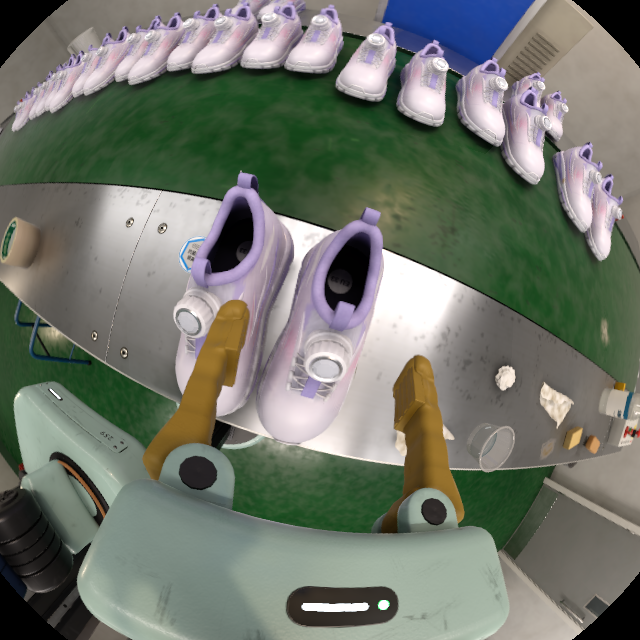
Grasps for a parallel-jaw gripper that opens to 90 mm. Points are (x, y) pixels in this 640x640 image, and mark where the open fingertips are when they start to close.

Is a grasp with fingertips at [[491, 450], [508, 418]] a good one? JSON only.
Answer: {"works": true}

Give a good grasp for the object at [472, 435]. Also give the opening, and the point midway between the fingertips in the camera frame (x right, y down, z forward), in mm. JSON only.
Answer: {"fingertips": [[462, 449], [503, 422]], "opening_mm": 82, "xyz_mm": [230, 162, 263]}

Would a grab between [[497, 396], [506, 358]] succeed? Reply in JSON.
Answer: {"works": true}

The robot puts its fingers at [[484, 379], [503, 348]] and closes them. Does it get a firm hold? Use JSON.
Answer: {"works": false, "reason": "misses"}

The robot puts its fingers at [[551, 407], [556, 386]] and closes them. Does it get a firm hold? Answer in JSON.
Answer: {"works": true}

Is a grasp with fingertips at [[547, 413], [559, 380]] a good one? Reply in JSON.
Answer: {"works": true}

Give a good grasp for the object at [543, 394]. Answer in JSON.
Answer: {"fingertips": [[551, 408], [558, 386]]}

